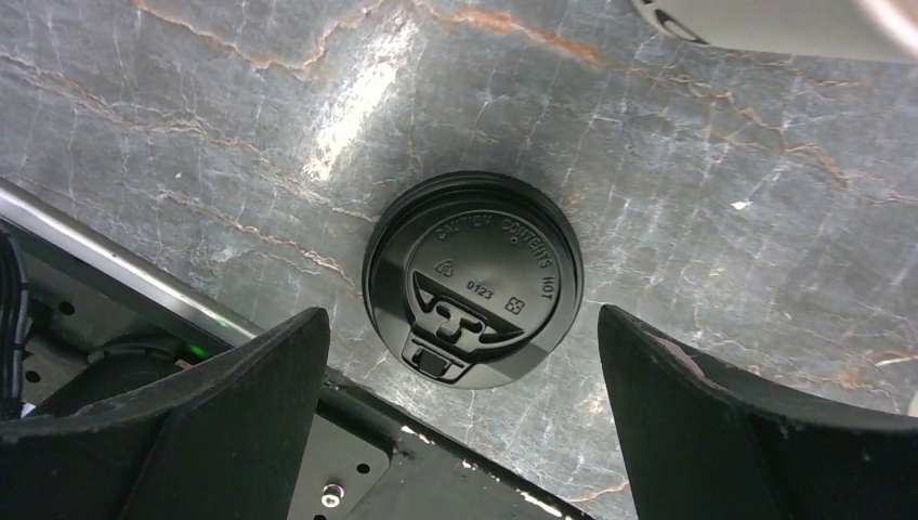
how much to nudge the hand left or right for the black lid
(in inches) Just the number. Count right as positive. 0.2
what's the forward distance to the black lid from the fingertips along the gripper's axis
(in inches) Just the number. 1.1
